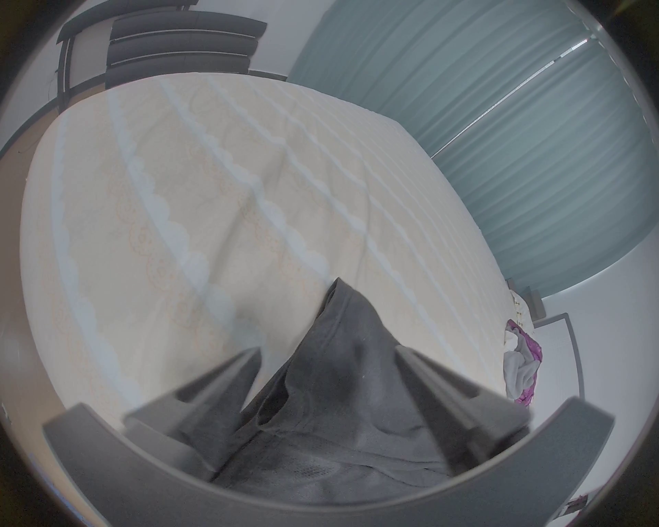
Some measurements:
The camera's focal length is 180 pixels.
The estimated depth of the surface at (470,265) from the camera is 428 mm.
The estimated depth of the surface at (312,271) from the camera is 145 mm.
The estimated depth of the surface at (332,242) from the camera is 169 mm.
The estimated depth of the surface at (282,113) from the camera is 230 mm.
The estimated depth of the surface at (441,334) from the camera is 216 mm.
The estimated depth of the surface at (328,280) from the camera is 150 mm.
